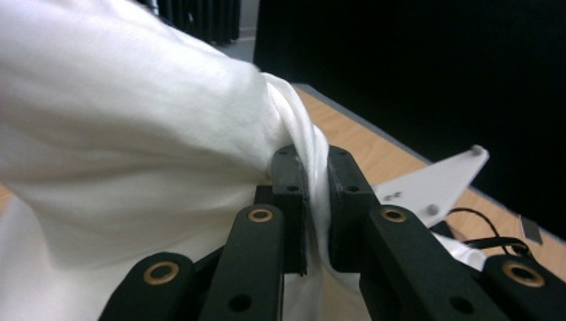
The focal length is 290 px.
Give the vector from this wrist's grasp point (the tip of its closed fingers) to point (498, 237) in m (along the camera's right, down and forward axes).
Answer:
(0.257, 0.087, 0.242)

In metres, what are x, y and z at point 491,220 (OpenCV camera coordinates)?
(0.281, 0.080, 0.387)

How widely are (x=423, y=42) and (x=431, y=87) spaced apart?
0.513ft

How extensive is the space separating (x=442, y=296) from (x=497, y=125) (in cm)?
104.2

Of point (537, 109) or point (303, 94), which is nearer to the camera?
point (303, 94)

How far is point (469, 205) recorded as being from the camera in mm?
406

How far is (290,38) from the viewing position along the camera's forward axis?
142.8 centimetres

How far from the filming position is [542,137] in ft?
2.633

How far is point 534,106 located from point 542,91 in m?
0.041

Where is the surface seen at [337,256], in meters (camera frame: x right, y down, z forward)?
(0.015, 0.027, 0.082)

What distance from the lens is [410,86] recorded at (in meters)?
1.047

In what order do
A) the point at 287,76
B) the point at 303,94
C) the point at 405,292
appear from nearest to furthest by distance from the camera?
the point at 405,292, the point at 303,94, the point at 287,76

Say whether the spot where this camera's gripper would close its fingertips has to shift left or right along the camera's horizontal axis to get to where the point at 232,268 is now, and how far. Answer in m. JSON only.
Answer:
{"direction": "left", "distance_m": 0.019}

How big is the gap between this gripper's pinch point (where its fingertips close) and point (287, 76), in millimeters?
1463

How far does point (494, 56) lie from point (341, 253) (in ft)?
3.361

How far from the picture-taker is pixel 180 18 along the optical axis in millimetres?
2119

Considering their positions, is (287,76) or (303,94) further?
(287,76)

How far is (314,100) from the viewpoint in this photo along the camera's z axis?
57.9cm

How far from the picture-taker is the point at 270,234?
65 millimetres

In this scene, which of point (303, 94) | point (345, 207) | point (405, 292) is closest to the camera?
point (405, 292)

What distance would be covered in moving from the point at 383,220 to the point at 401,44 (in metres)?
1.140

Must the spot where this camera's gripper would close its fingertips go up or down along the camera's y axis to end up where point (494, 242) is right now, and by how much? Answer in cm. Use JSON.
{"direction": "down", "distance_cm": 9.1}

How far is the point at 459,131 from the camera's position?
954 millimetres

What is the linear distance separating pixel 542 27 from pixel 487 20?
5.15 inches

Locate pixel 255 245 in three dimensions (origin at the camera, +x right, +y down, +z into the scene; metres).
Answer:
(-0.006, 0.018, 0.062)

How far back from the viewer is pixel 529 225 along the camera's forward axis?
0.378 meters

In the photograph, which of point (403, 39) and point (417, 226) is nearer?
point (417, 226)
